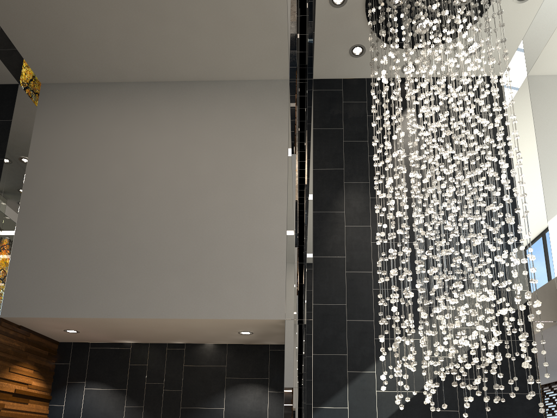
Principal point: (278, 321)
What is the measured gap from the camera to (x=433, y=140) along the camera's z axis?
4318 millimetres

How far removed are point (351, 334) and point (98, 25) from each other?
442cm

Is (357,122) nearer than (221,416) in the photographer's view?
Yes

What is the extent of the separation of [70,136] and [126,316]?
8.23 ft

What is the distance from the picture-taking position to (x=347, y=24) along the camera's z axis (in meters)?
5.14

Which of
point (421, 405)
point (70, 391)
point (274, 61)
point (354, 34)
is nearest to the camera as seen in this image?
point (421, 405)

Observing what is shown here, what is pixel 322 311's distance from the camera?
512 cm

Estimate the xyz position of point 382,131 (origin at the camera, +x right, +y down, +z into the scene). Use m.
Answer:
(1.26, -2.29, 5.66)

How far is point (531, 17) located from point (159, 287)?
4955 mm

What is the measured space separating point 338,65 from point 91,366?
197 inches

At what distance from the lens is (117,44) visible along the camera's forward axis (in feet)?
17.9

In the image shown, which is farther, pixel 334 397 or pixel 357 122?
pixel 357 122

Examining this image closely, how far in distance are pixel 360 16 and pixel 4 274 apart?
16.0ft

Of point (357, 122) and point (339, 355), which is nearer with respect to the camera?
point (339, 355)

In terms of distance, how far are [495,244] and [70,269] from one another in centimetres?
481

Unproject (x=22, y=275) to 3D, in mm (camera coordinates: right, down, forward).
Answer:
(-2946, -535, 5388)

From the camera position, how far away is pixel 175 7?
16.3ft

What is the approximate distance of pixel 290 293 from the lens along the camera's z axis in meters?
5.19

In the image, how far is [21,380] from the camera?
18.5ft

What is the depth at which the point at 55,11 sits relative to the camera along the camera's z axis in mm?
5053

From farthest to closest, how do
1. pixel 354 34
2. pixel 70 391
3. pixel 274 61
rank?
pixel 70 391
pixel 274 61
pixel 354 34

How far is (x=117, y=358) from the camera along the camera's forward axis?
6418 millimetres

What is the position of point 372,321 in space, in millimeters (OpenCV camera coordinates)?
(1019, -4, 5066)
